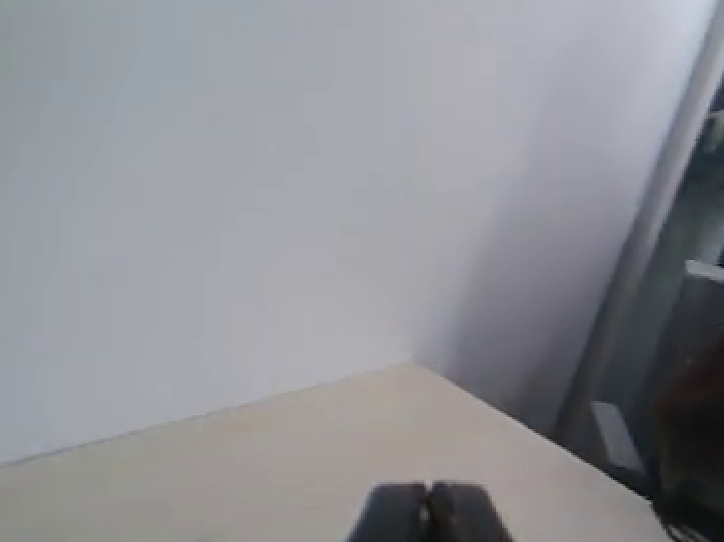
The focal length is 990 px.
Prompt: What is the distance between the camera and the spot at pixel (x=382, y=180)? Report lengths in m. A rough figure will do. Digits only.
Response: 0.94

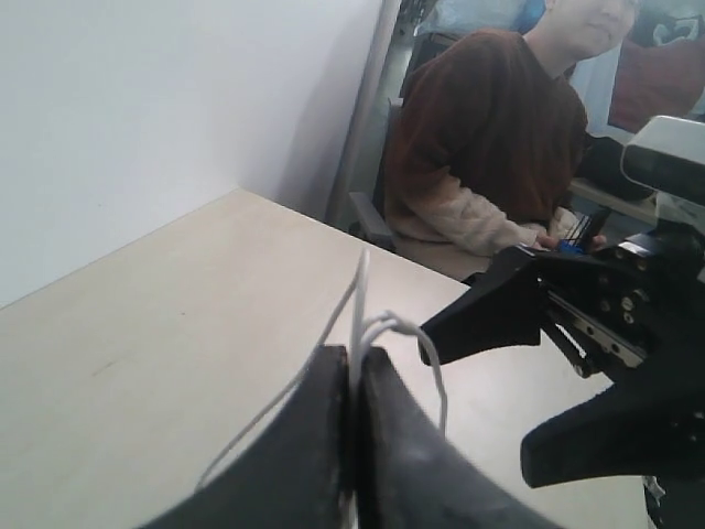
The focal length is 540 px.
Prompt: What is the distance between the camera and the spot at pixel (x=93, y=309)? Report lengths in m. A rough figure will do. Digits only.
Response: 0.62

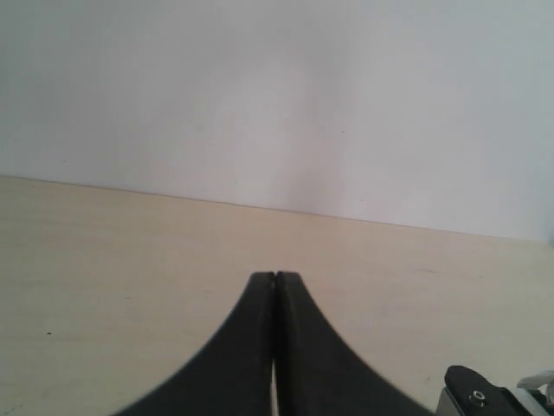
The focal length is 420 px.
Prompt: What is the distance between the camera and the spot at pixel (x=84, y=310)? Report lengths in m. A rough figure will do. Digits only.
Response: 0.43

